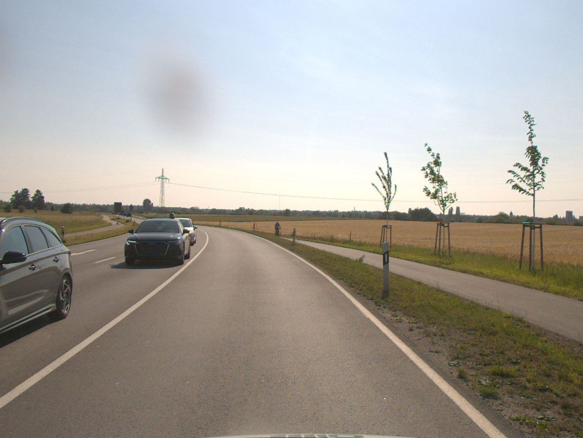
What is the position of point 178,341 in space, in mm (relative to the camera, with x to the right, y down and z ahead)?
(-1392, 1432, 7230)

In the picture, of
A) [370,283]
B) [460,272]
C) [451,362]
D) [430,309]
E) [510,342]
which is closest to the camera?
[451,362]

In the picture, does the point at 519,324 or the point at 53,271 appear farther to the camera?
the point at 519,324

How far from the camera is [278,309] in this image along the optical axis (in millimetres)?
10031

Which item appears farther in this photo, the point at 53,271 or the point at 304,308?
the point at 304,308

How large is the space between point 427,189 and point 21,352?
1114 inches

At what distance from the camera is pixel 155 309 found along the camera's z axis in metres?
9.80

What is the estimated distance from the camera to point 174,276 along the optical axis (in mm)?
15183

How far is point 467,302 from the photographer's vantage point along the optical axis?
36.5ft

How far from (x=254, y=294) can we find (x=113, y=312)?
309 centimetres

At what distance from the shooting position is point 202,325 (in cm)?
834

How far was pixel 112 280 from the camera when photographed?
14113 mm

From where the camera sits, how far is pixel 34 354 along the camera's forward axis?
6.48 metres

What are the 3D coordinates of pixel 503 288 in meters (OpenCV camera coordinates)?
(5.52, 1.72, 15.37)

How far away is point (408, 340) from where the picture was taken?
744 cm

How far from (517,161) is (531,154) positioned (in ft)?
2.33

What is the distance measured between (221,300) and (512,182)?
592 inches

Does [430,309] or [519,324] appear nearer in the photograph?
[519,324]

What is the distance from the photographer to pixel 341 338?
7512 mm

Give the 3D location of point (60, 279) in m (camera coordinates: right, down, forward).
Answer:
(-3.42, 0.85, 8.66)

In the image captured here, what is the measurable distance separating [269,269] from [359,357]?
10.9 meters

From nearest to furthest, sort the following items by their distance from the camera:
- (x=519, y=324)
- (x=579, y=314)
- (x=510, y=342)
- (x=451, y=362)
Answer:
(x=451, y=362), (x=510, y=342), (x=519, y=324), (x=579, y=314)

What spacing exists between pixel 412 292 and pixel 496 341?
15.4 feet
